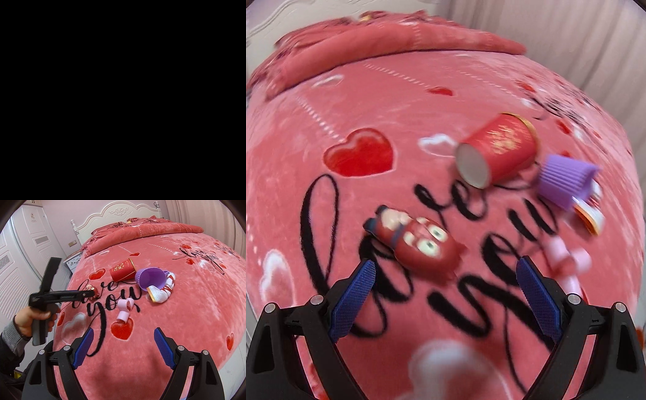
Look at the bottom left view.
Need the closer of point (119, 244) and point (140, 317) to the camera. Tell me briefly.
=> point (140, 317)
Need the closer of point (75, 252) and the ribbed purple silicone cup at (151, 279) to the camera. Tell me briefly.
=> the ribbed purple silicone cup at (151, 279)
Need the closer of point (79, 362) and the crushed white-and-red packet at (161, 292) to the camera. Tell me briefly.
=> point (79, 362)
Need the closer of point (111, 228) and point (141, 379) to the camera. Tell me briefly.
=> point (141, 379)
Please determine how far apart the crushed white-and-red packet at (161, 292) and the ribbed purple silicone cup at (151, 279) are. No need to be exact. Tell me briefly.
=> Around 2 inches, point to point.
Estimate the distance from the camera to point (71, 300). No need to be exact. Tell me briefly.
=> Maybe 7 inches.
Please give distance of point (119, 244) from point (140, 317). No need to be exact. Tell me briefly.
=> Estimated: 29 inches.
